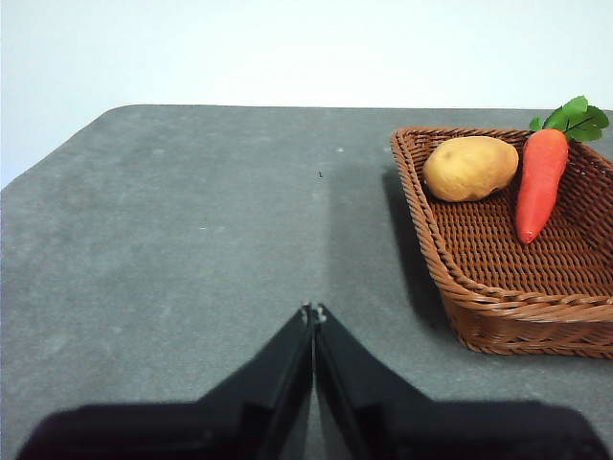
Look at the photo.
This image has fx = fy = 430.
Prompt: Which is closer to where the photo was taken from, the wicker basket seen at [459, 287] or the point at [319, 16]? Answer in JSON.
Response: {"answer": "wicker basket seen at [459, 287]"}

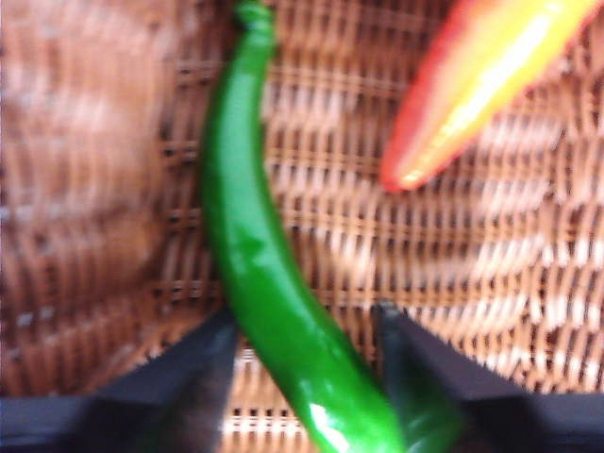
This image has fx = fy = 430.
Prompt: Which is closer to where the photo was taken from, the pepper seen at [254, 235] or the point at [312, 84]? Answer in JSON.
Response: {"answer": "pepper seen at [254, 235]"}

